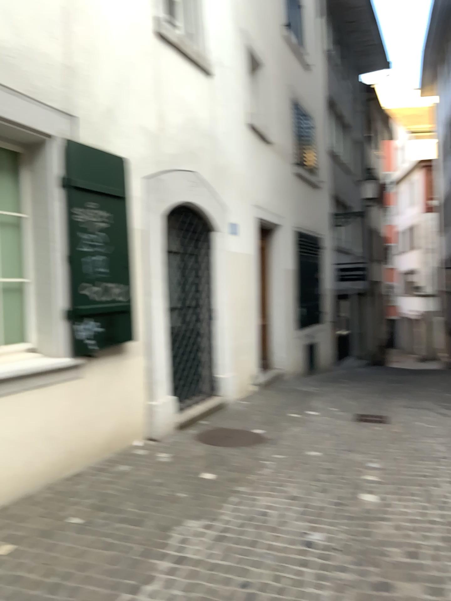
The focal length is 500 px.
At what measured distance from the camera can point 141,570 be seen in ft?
8.18

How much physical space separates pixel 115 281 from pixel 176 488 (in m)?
1.81

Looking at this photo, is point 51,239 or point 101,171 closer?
point 51,239

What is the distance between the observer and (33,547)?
2725mm

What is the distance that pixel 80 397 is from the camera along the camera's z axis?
4.02m

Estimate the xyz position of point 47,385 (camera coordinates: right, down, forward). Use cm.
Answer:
(-131, 67, 370)

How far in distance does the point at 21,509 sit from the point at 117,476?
75 cm

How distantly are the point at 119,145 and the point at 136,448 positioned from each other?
2724 mm

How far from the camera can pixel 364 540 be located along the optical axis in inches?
110

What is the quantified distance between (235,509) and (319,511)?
1.75 ft

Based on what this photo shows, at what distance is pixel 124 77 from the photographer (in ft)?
15.0

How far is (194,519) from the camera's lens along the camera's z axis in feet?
10.1

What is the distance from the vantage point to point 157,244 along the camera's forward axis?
4996 mm

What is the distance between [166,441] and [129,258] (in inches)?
70.0

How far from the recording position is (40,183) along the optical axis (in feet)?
12.6

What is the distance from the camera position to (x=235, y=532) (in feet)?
9.46

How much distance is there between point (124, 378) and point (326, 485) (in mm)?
2027

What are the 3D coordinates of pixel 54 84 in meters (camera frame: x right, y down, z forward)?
(-1.28, -1.58, 3.78)

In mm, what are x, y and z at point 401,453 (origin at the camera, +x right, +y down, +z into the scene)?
(1525, 1371, 4324)

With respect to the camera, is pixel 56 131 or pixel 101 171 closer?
pixel 56 131
